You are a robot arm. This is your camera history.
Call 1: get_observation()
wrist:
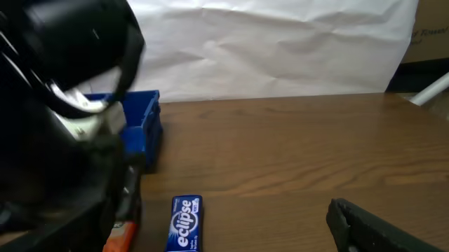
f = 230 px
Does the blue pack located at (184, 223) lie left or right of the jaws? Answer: left
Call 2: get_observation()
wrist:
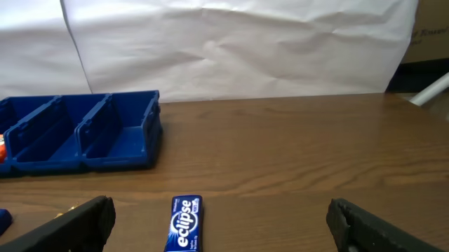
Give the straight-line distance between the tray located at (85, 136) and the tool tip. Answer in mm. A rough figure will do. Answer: 329
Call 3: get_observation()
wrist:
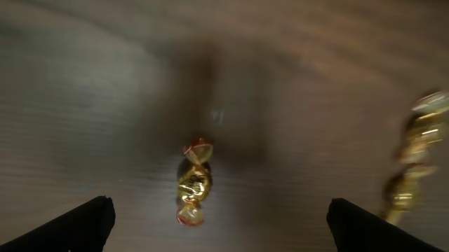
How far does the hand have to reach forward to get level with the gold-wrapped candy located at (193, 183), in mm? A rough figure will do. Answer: 39
